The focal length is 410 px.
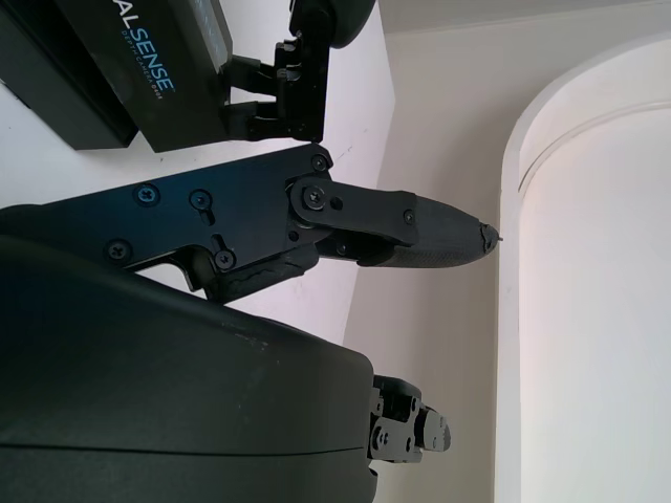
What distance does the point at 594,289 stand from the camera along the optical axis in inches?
36.29

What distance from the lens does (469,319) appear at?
983 millimetres

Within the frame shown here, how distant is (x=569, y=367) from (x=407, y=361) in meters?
0.343

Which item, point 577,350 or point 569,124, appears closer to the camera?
point 577,350

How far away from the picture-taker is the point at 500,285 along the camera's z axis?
2.870 ft

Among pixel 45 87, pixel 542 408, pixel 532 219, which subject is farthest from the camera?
pixel 532 219

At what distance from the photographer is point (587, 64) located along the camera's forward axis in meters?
1.003

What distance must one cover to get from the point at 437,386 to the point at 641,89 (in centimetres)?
91.7

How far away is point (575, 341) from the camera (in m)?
0.885

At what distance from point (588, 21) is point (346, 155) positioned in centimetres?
102.3

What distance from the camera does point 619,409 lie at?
31.44 inches

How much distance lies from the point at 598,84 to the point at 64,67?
1.202m

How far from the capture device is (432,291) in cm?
101.3

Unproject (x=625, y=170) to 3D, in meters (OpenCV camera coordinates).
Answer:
(0.706, -0.206, 1.024)

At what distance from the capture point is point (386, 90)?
955mm

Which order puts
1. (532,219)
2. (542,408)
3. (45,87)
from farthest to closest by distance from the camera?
(532,219) > (542,408) > (45,87)

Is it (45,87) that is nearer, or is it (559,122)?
(45,87)

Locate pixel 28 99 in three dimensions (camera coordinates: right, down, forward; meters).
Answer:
(-0.154, -0.075, 0.199)

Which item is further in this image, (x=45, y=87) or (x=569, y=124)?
(x=569, y=124)

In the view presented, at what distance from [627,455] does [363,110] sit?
81.5cm

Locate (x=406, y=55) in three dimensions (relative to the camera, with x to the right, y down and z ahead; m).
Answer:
(0.191, -0.607, 1.262)

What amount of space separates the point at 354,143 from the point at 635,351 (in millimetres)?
709

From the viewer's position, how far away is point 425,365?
3.122ft
